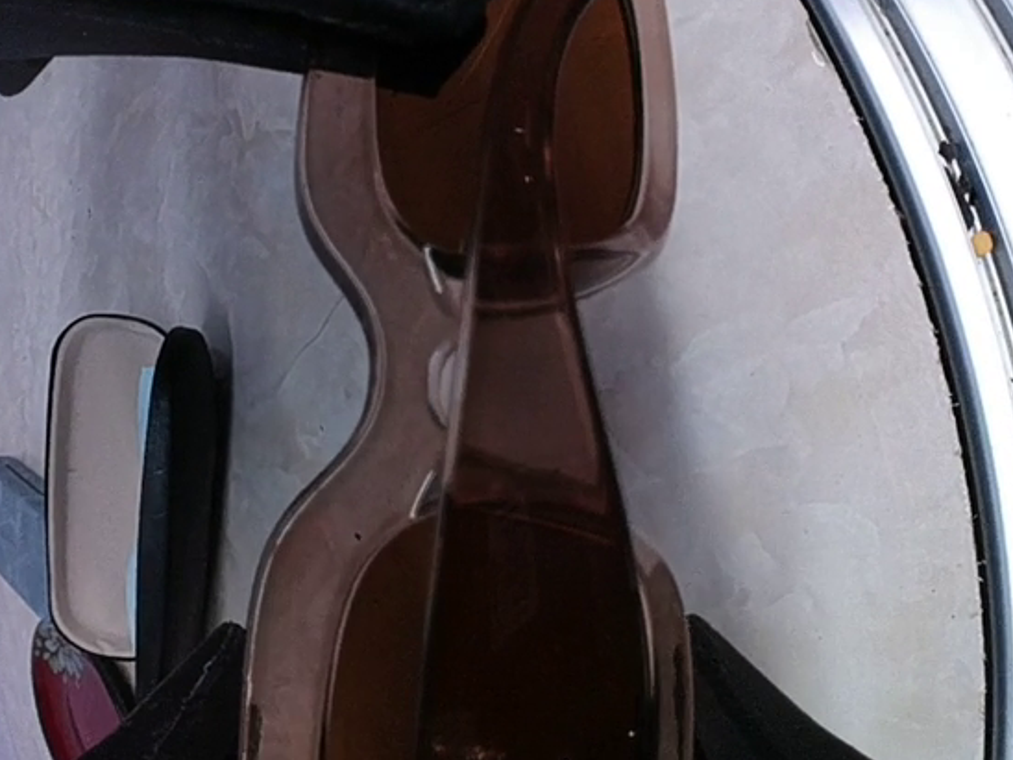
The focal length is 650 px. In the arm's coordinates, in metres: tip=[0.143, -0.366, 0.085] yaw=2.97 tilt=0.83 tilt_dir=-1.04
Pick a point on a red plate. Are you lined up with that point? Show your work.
Red plate: pixel (82, 692)
Going straight down, the gripper lands at: (459, 656)
Error right in the picture ≈ -0.328 m
Error up in the picture ≈ -0.132 m
Picture right, in the arm's axes = (cos(yaw), sin(yaw)) = (cos(2.97), sin(2.97)) = (-0.985, 0.171)
Picture up, in the arm's axes = (-sin(yaw), cos(yaw)) = (-0.171, -0.985)
Move = error right × picture right + error up × picture up = -0.328 × (-0.985, 0.171) + (-0.132) × (-0.171, -0.985) = (0.346, 0.074) m
Goal = tip + move = (0.143, -0.366) + (0.346, 0.074) = (0.489, -0.292) m
Length of the move = √(0.346² + 0.074²) = 0.354 m
Lined up (within 0.02 m)? 0.354 ≥ 0.02, so no
